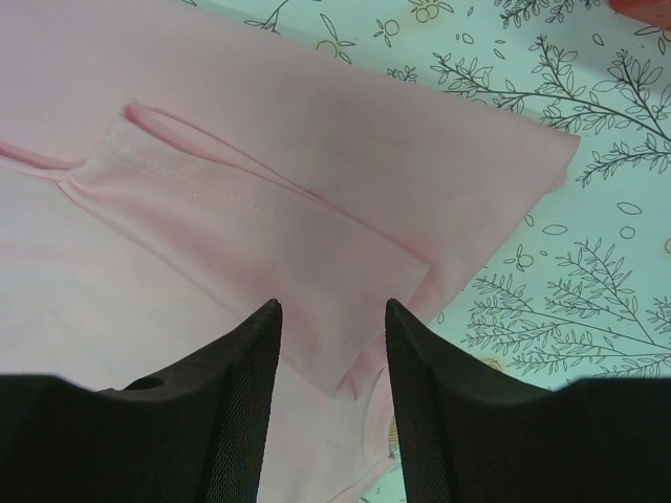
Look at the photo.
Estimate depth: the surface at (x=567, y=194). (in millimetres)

181 mm

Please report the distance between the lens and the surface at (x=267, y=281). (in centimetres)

20.9 cm

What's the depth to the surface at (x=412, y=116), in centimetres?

17.6 cm

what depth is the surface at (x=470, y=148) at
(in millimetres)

178 mm

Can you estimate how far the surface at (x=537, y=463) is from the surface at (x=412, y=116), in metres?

0.157 m

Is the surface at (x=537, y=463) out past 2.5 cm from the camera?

yes

